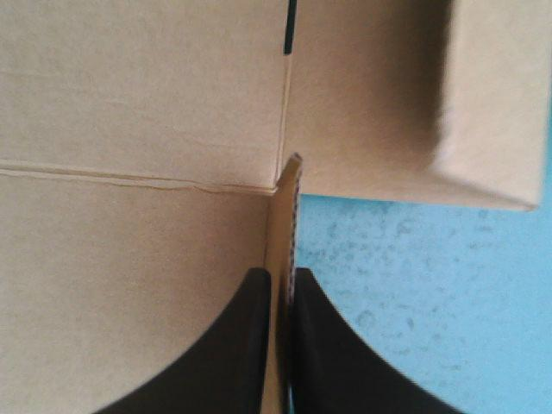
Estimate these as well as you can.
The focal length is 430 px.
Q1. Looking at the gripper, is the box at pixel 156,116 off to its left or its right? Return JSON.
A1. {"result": "left"}

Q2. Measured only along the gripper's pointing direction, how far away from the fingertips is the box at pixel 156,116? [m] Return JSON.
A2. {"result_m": 0.087}

